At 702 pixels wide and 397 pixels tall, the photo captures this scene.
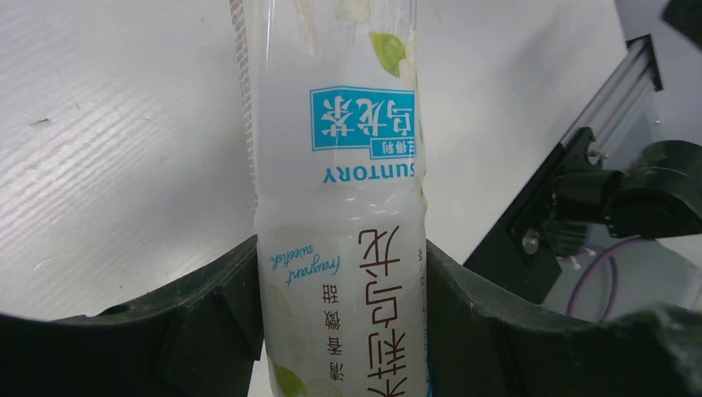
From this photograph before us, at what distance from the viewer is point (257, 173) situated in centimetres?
10.6

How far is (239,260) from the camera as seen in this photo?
0.111 meters

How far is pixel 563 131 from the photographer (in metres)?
0.445

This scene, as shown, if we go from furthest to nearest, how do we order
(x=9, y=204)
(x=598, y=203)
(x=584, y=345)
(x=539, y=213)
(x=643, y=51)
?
1. (x=643, y=51)
2. (x=539, y=213)
3. (x=598, y=203)
4. (x=9, y=204)
5. (x=584, y=345)

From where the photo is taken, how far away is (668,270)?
2.119 feet

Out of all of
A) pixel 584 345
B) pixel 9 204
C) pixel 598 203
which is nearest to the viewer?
pixel 584 345

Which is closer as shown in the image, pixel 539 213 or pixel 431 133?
pixel 431 133

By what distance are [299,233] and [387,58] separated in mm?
55

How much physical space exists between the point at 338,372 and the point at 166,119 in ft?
0.634

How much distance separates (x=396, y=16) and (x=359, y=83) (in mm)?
24

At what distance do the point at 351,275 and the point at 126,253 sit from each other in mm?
183

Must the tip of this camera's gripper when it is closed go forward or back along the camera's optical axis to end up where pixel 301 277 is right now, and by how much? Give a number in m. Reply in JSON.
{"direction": "back", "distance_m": 0.047}

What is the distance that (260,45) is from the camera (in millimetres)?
97

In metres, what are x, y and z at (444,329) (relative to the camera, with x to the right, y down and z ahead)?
(0.025, 0.036, 0.102)

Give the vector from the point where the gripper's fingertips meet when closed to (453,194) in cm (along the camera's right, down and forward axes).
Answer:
(10.1, -2.4, 20.6)

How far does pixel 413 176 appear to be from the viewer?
0.108 metres

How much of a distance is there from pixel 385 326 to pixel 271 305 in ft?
0.117

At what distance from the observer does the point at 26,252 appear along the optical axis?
7.64 inches

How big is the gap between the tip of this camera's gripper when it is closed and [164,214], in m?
0.140

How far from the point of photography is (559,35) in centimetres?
42.6

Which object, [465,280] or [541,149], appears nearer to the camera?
[465,280]

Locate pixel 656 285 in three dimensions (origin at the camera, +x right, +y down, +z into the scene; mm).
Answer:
(529, 146, 625)

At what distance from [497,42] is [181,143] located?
0.321 metres

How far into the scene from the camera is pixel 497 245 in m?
0.395

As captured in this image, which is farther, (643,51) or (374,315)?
(643,51)

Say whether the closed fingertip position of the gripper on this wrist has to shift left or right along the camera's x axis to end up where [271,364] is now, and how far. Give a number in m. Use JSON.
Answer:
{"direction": "left", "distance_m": 0.022}

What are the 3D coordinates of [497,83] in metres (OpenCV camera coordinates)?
(0.150, -0.125, 0.377)
